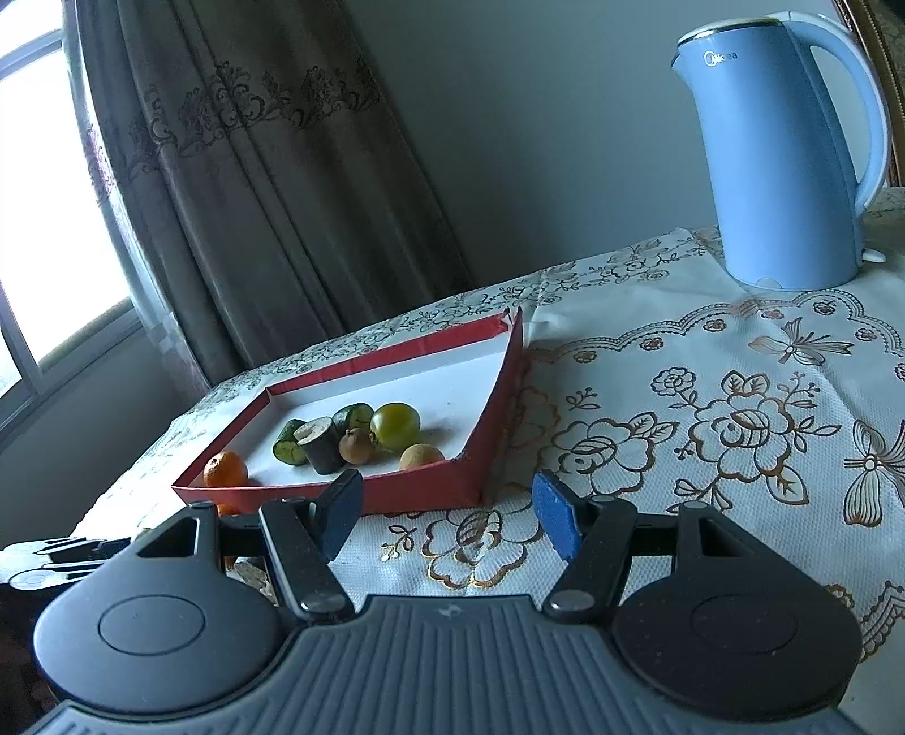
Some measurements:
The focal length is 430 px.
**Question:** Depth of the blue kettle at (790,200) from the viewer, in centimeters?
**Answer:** 22.8

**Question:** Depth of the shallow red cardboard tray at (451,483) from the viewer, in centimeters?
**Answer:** 21.6

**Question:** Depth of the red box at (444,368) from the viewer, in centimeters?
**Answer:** 39.2

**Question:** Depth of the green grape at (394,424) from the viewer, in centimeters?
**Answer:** 29.4

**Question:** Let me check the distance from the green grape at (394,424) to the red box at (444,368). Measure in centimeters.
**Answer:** 11.2

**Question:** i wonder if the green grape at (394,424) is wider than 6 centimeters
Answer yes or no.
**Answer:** no

